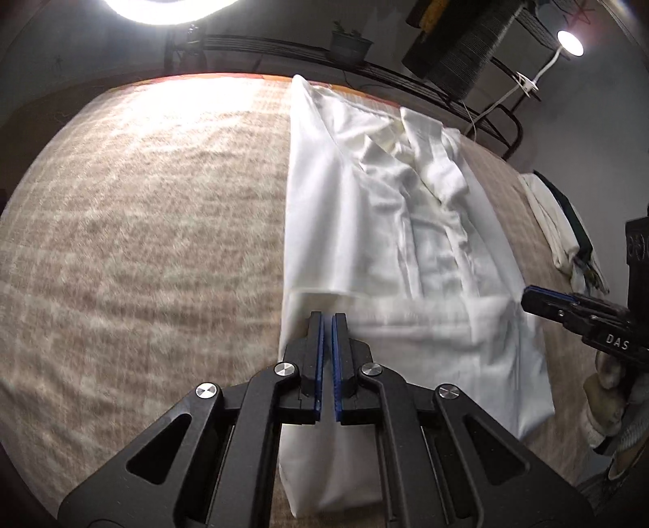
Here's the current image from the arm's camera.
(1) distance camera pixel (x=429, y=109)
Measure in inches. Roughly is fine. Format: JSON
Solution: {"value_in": 43}
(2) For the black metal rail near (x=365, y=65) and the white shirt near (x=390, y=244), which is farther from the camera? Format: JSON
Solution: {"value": "black metal rail"}
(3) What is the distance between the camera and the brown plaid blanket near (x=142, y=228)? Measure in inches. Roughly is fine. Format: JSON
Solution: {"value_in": 5}
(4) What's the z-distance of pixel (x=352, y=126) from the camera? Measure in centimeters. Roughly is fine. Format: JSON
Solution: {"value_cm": 25}
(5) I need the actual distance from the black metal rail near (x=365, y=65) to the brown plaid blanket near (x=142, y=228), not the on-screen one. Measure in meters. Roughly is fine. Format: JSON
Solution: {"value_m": 0.96}
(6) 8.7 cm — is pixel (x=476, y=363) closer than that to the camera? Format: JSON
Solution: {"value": false}
